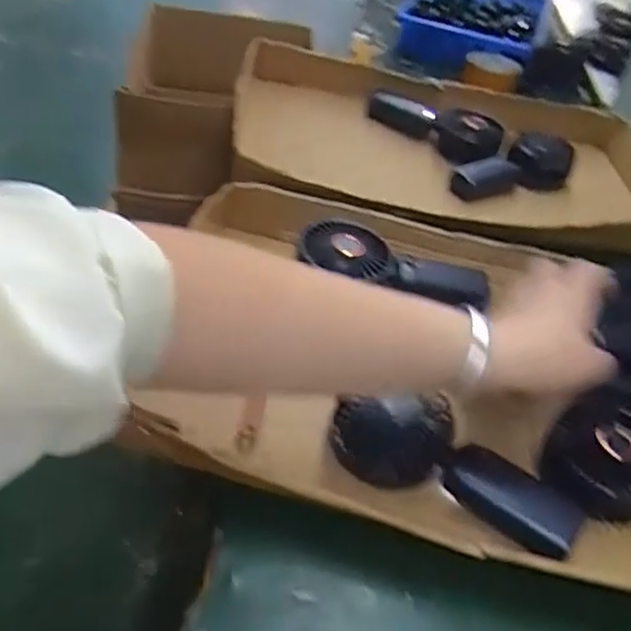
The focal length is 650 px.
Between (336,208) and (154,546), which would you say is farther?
(154,546)

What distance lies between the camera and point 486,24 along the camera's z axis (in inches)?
42.99

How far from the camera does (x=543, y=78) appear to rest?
3.422 feet

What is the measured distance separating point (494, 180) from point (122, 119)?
0.497 metres

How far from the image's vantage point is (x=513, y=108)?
88.7 cm

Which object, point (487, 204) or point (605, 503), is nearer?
point (605, 503)

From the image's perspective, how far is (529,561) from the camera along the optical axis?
395mm

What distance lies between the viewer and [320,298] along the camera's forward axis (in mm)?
390

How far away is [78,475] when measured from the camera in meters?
1.174

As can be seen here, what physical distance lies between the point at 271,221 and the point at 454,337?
28.3cm

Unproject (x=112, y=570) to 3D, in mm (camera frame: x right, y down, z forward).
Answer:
(-354, 444, 1133)

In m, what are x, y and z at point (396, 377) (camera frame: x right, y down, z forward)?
(0.051, 0.039, 0.409)

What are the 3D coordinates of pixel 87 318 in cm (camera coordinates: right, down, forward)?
(-9.5, 0.1, 27.1)

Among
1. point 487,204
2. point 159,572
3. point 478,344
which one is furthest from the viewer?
point 159,572

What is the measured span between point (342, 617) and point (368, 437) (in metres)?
0.123

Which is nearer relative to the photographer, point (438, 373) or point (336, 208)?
point (438, 373)

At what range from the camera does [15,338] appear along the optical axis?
245 mm

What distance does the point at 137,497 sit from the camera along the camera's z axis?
3.917ft

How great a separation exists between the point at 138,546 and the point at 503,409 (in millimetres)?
856

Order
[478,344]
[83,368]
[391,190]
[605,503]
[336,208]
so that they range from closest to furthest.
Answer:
1. [83,368]
2. [478,344]
3. [605,503]
4. [336,208]
5. [391,190]

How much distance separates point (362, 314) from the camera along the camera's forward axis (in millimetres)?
394

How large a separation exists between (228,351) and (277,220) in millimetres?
260

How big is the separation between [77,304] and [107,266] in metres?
0.034
